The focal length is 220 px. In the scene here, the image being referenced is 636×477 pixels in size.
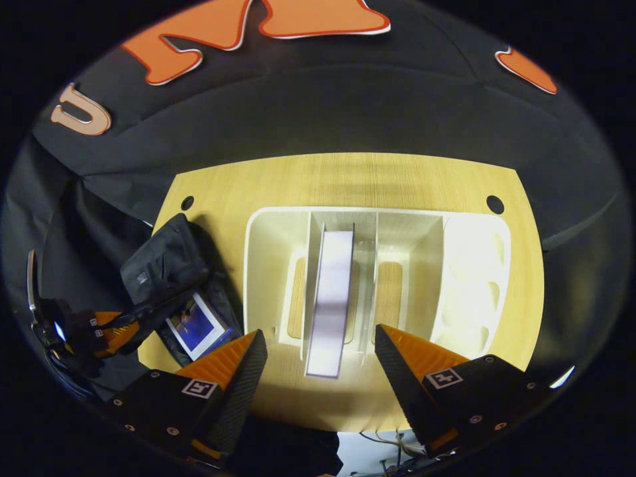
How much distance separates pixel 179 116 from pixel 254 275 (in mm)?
390

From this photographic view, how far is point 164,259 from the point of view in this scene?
15.41 inches

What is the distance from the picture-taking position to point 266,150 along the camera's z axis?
0.487m

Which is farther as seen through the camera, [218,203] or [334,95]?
[218,203]

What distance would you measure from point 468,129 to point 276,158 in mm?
476

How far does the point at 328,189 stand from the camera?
0.464 metres

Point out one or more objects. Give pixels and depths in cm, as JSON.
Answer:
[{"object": "white bookshelf", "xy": [474, 265], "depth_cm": 19.9}, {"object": "portrait-covered book", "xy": [196, 327], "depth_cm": 37.6}, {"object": "worktop", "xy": [349, 175], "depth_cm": 46.5}]

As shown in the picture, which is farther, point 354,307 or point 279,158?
point 279,158

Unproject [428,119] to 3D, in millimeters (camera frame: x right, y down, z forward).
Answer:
(209, -254, 303)

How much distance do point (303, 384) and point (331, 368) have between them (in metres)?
0.276

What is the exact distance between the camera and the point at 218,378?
0.074 metres

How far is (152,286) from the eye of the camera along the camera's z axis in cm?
37.0

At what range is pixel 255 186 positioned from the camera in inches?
20.17

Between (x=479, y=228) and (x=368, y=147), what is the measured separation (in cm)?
34.2

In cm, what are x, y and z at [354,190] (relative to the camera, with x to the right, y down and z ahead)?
(8.0, -11.8, 45.0)

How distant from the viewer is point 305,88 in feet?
0.852

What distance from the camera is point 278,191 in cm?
48.9

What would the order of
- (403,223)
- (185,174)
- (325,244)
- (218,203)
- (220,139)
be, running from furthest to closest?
(185,174) > (218,203) > (220,139) > (403,223) > (325,244)
